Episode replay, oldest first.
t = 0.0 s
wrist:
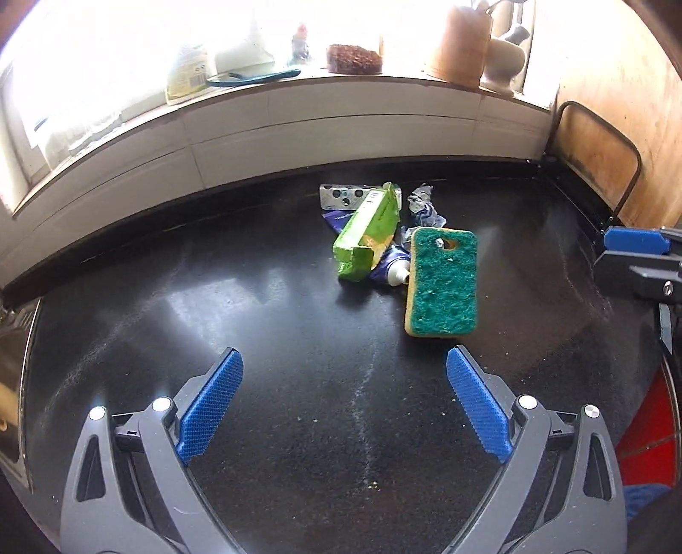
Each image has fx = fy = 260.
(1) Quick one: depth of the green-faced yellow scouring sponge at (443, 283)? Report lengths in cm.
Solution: 21.9 cm
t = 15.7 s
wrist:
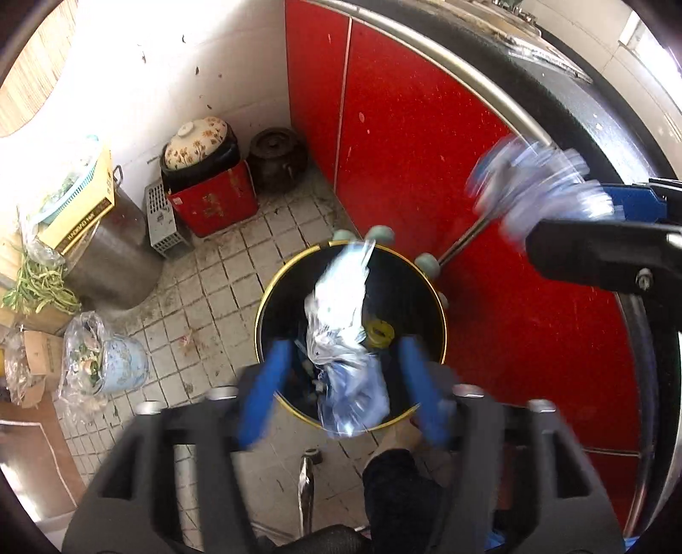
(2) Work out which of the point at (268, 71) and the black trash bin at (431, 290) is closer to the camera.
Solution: the black trash bin at (431, 290)
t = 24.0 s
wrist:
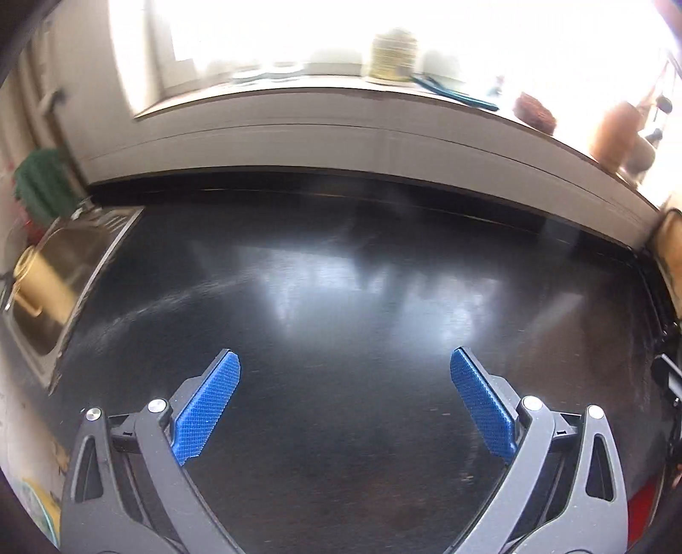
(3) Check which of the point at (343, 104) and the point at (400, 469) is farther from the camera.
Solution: the point at (343, 104)
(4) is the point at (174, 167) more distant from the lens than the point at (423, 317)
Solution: yep
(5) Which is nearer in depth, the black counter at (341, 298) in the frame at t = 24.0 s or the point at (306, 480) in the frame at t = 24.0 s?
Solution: the point at (306, 480) in the frame at t = 24.0 s
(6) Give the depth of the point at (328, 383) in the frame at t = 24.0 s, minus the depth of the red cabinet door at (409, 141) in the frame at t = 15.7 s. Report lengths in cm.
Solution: -12.6 cm
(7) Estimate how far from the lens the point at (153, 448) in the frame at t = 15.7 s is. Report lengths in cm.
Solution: 4.8 cm
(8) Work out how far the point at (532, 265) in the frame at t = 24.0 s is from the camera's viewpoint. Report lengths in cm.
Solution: 33.4 cm
